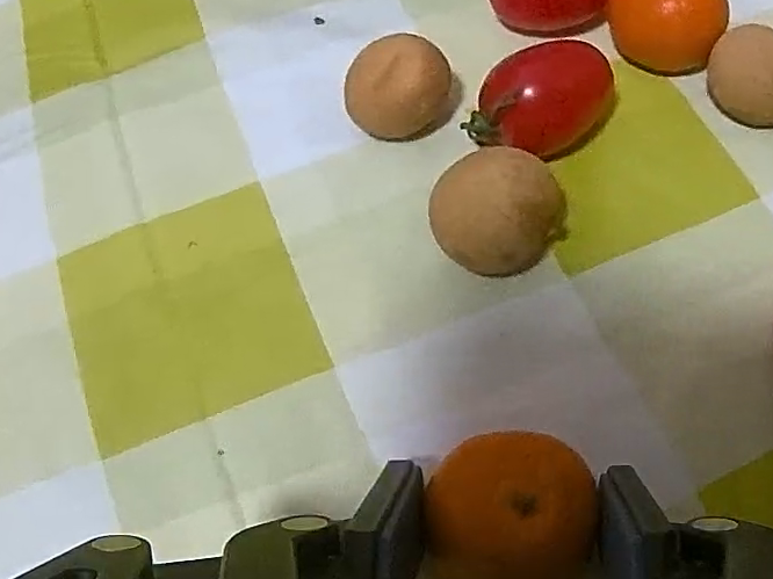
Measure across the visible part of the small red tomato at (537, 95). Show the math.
Physical span ≈ 3.0 cm
Edge pixels: (488, 73), (599, 122)
Span in the image = √((599 − 488)² + (122 − 73)²) = 121 px
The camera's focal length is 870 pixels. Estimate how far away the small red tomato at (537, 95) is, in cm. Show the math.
Depth = focal length × physical span ÷ span in the image = 870 × 3.0 ÷ 121 = 21.6 cm
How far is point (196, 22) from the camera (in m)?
0.237
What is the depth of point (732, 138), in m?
0.224
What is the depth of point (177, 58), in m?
0.230
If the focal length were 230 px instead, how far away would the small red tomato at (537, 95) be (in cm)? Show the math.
Depth = focal length × physical span ÷ span in the image = 230 × 3.0 ÷ 121 = 5.7 cm
